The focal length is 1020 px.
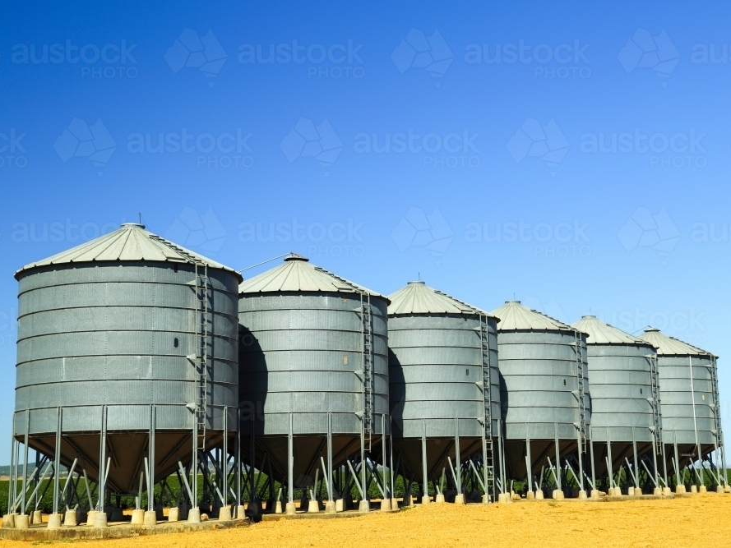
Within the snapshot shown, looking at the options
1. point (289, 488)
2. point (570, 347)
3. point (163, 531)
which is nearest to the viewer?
point (163, 531)

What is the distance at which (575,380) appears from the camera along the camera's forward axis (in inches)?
2363

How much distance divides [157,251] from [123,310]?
2.95 metres

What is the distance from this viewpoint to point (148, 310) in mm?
37936

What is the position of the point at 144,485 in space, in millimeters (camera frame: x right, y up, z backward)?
(-10238, -9783, -47037)

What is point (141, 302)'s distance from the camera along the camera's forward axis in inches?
1494

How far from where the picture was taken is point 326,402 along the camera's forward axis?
146ft

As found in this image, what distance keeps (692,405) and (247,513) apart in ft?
124

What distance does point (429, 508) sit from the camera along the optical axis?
158 feet

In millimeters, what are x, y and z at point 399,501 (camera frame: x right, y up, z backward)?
(1764, -11918, -53119)

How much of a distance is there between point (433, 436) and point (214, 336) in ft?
53.3

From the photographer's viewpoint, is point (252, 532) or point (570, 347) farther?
point (570, 347)

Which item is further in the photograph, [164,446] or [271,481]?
[271,481]

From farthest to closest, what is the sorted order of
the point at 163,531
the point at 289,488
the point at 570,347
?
the point at 570,347 → the point at 289,488 → the point at 163,531

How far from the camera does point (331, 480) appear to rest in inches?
1756

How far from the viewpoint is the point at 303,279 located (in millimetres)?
46448

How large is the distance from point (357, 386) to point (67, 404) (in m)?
13.4

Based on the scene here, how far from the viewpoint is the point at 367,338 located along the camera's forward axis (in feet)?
152

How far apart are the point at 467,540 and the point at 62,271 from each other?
18.0m

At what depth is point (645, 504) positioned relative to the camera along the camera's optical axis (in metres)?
56.5

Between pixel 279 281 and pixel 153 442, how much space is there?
37.9 ft

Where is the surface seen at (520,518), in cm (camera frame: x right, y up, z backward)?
(653, -1030, -4263)

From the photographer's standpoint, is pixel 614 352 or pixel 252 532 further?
pixel 614 352
